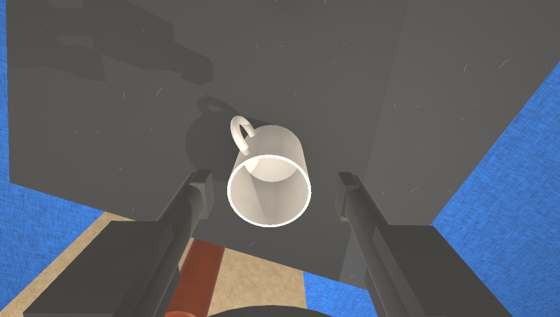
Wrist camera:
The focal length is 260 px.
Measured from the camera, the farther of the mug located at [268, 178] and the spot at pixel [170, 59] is the mug located at [268, 178].
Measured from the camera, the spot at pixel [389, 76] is 333 millimetres away.
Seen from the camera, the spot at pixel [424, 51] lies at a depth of 321 millimetres.
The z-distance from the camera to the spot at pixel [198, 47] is 318 millimetres.
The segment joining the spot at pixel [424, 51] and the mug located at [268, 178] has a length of 266 millimetres.
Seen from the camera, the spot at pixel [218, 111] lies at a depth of 350 millimetres.
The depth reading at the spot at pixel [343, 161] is 382 millimetres.
